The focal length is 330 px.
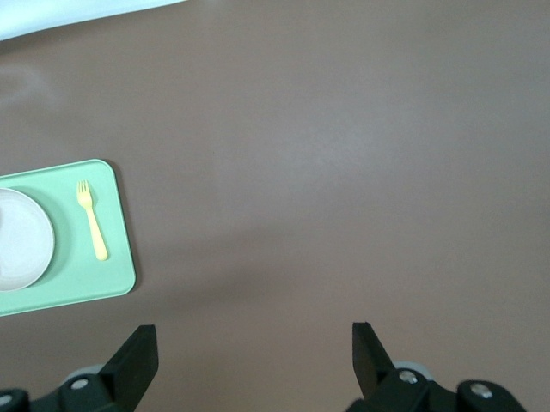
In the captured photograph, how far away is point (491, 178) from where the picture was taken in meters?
0.62

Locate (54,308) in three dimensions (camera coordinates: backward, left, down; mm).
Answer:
(-657, 444, 202)

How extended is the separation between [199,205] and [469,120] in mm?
533

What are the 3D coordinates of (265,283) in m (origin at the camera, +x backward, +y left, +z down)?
(-0.646, 0.022, 0.148)

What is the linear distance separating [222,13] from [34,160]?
457mm

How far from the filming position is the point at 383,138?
2.041 ft

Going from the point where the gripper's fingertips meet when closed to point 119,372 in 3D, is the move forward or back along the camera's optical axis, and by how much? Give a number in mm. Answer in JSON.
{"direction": "back", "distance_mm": 50}

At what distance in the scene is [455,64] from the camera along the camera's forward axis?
610 millimetres

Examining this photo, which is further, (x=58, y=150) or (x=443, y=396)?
(x=58, y=150)

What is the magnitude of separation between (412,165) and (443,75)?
0.17 m

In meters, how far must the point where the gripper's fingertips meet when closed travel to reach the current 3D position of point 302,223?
0.48

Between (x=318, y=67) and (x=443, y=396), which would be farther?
(x=318, y=67)

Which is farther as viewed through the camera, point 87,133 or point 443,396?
point 87,133

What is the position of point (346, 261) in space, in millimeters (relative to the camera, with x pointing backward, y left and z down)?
(-640, -134, 104)

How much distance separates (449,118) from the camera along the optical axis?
61.7 cm

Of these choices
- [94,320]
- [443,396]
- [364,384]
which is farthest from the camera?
[94,320]

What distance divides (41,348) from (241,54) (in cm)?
70.1

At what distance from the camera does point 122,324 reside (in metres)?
0.66

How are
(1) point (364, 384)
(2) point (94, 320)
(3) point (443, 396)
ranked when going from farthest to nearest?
(2) point (94, 320) → (1) point (364, 384) → (3) point (443, 396)

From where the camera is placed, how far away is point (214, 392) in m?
0.66

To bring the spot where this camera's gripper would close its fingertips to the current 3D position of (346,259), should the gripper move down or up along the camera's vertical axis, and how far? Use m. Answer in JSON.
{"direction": "down", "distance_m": 0.041}

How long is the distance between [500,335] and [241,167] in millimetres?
601

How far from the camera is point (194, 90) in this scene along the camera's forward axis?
0.62m

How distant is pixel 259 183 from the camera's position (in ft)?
2.08

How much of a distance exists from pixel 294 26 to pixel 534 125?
48.5 centimetres

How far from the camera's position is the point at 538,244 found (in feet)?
2.07

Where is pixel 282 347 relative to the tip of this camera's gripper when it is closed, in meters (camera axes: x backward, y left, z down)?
(-0.490, -0.021, 0.216)
